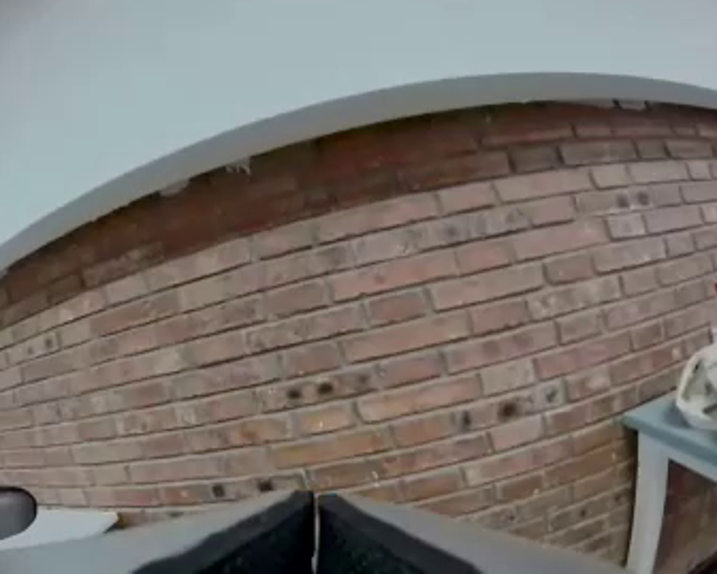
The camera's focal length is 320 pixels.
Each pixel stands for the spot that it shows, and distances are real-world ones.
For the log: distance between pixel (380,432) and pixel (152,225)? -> Roughly 25.1in.
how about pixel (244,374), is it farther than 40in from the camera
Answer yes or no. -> no
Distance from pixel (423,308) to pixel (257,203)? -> The distance is about 14.9in.
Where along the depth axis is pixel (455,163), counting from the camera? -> Maybe 24.9in.
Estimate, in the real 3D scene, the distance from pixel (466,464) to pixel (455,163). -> They're about 23.2in apart.
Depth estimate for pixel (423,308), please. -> About 23.7in.
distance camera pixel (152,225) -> That's 24.0in.
